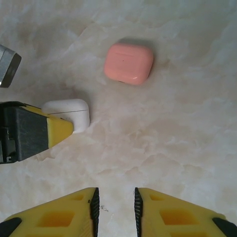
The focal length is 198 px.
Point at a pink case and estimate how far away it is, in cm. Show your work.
Pixel: (128, 62)
Edges: (123, 82), (134, 44)
Apparent size = sqrt((134 - 123)^2 + (82 - 44)^2) = 40 px
Real size: about 4.3 cm
Depth = focal length * real size / apparent size = 198 * 4.3 / 40 = 21.3 cm
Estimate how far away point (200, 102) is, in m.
0.205
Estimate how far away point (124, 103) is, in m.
0.247
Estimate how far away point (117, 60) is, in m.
0.232
